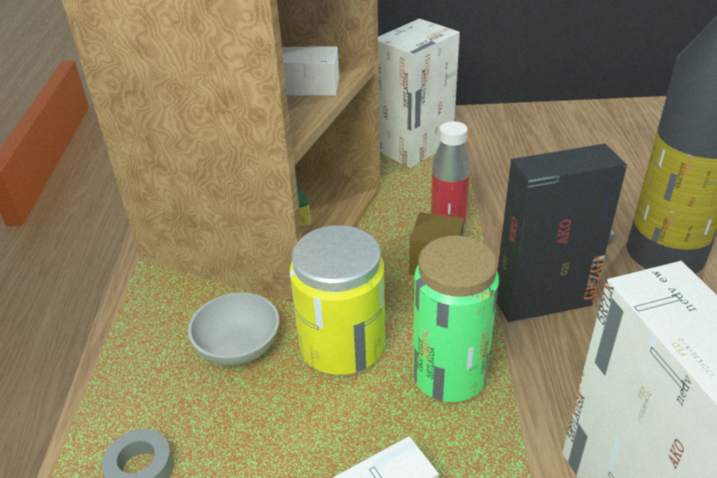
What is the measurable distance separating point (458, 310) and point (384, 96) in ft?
1.458

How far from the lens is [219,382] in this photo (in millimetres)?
684

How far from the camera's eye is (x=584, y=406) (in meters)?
0.552

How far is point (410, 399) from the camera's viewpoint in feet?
2.167

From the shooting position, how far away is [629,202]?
35.17 inches

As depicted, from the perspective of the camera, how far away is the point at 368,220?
0.879 meters

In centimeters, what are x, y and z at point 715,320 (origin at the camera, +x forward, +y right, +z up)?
(44.8, 22.9, -5.2)

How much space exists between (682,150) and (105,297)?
63.2 cm

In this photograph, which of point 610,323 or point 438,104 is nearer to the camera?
point 610,323

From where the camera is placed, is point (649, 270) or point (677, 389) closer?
point (677, 389)

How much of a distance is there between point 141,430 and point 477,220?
466 millimetres

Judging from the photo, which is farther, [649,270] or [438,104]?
[438,104]

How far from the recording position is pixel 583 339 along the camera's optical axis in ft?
2.340

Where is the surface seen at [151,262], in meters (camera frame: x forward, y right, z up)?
(0.825, -0.244, -0.028)

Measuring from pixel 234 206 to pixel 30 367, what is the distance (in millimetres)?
1259

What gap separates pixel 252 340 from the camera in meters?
0.720

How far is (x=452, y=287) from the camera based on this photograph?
0.563 meters
